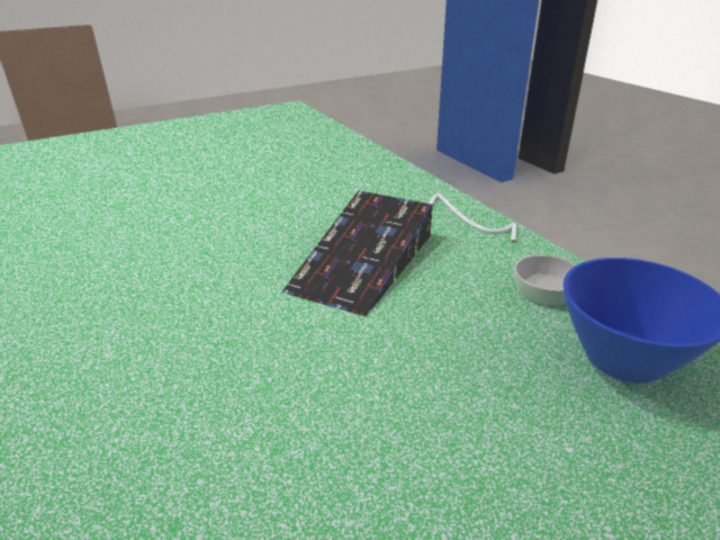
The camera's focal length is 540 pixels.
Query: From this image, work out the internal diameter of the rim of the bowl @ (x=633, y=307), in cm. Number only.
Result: 12.3
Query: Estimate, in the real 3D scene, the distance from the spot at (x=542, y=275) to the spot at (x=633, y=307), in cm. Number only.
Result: 11.2
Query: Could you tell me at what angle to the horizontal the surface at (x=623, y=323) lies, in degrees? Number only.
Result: 60
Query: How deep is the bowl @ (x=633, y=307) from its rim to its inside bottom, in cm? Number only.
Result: 6.1
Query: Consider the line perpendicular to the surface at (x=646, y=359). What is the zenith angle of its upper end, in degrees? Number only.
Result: 66
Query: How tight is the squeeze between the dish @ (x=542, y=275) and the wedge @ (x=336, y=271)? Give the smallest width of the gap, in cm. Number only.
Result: 11.7
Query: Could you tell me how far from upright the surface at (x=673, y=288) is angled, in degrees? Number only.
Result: 22
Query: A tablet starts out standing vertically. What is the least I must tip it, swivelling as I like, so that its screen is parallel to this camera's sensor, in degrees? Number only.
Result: 32
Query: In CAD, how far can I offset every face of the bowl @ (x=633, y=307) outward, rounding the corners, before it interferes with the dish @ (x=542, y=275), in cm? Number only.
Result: 3.0
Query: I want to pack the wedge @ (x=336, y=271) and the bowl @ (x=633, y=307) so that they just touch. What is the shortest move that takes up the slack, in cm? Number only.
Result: 18.1
